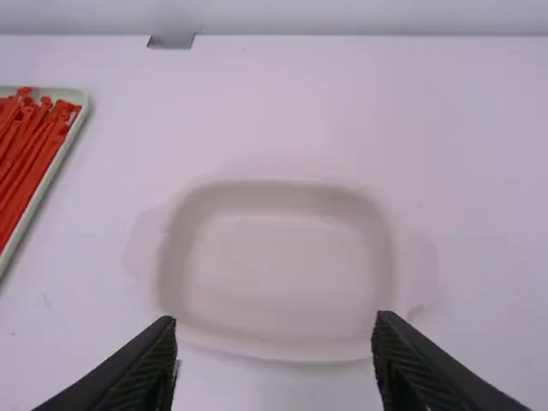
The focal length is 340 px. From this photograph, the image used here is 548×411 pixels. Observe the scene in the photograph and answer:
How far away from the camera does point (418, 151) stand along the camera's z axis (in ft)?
1.137

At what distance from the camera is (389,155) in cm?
34.6

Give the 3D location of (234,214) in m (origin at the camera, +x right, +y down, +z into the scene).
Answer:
(-0.039, 0.005, 0.318)

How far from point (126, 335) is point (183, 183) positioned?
5.92 inches

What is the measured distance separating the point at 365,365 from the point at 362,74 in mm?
325

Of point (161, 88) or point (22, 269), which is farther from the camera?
point (161, 88)

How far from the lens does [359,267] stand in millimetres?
284

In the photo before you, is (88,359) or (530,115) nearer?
(88,359)

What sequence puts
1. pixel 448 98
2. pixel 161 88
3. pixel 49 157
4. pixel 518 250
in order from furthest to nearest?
pixel 161 88 → pixel 448 98 → pixel 49 157 → pixel 518 250

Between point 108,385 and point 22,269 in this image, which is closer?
point 108,385

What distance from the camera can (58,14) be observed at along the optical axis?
0.484 metres

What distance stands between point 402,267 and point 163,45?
1.406 ft

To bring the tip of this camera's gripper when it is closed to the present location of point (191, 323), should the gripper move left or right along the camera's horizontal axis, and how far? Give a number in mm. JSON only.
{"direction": "left", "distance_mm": 66}

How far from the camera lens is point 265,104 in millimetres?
393

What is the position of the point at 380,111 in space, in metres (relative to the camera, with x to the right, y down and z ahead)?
(0.118, -0.110, 0.376)

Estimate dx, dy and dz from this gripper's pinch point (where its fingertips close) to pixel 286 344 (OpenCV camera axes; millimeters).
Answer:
(8, 65, 153)

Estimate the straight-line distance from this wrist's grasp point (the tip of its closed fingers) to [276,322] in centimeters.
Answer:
18.1

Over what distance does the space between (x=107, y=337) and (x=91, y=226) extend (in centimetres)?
11.1

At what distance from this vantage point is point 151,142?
0.374 m

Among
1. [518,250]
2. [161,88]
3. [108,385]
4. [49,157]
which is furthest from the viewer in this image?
[161,88]

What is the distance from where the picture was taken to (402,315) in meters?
0.231

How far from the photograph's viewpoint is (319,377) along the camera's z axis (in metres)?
0.248

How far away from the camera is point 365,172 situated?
0.337 metres

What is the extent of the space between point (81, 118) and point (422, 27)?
0.448 metres

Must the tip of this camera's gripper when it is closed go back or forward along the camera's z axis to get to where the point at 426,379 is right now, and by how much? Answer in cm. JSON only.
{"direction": "back", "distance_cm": 2.7}

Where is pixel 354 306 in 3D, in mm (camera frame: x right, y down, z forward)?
(63, 78, 267)

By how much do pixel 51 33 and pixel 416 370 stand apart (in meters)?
0.651
